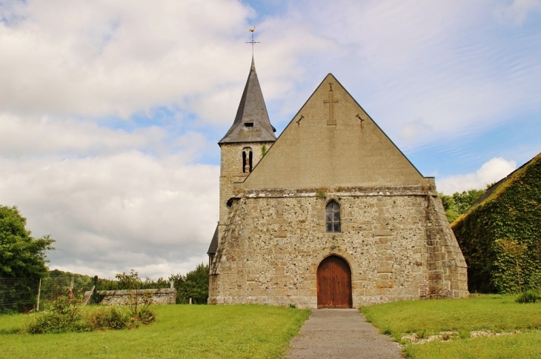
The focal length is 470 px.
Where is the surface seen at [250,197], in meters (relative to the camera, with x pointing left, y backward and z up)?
(0.86, -20.78, -0.78)

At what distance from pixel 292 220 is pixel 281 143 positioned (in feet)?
11.6

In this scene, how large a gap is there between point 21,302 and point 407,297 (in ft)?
52.7

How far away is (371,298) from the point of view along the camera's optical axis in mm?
19438

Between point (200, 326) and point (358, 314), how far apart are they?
6.73 m

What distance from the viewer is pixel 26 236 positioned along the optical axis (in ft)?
70.1

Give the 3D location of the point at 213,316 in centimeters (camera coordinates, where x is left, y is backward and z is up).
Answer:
(172, -1424, -412)

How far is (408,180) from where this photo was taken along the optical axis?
20500 millimetres

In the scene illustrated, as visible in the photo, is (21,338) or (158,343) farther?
(21,338)

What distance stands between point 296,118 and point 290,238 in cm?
546

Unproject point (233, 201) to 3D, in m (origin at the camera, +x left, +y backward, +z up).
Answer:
(1.63, -21.09, -0.99)

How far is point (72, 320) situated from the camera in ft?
42.4

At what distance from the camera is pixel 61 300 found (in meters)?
13.3

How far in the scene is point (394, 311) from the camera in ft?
49.8

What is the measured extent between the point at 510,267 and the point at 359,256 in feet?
19.1

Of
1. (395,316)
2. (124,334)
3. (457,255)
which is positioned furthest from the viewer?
(457,255)

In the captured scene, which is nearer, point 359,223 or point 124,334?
point 124,334

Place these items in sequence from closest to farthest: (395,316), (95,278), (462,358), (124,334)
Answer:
(462,358)
(124,334)
(395,316)
(95,278)

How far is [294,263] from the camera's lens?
65.4ft

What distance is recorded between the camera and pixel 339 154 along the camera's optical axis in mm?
20938

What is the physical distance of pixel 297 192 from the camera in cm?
2062

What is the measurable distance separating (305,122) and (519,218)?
962 centimetres

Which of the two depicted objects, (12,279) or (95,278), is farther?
(95,278)
